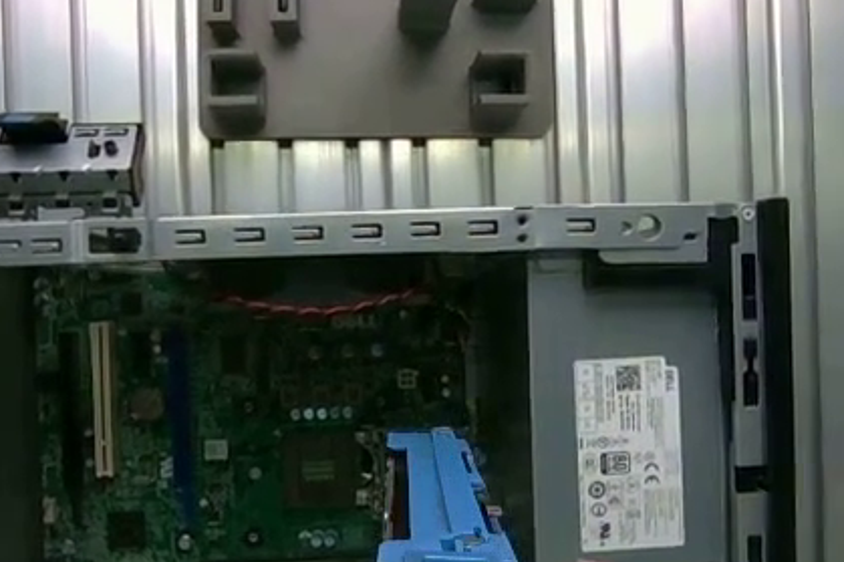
In order to be centred horizontally, the motherboard at [214, 424] would have to be shifted to the right.
To be horizontally centred in the photo, the white sticker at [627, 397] would need to move left.
The side of the image the perforated metal bracket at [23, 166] must move toward to reach the white sticker is the right.
